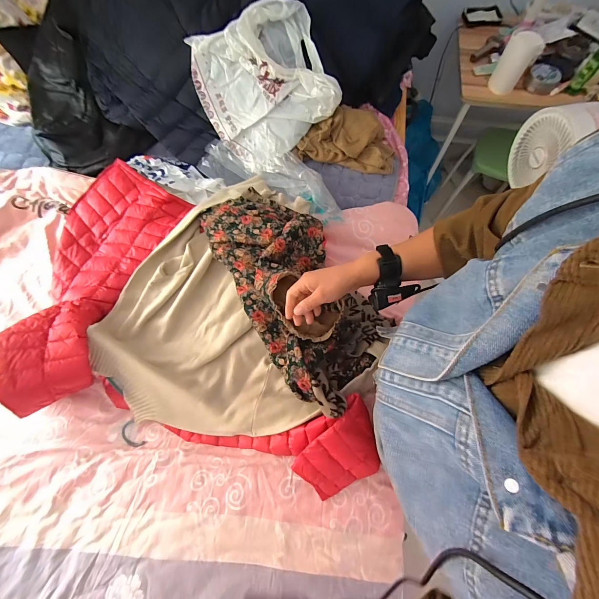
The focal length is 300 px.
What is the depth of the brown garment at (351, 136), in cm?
90.9
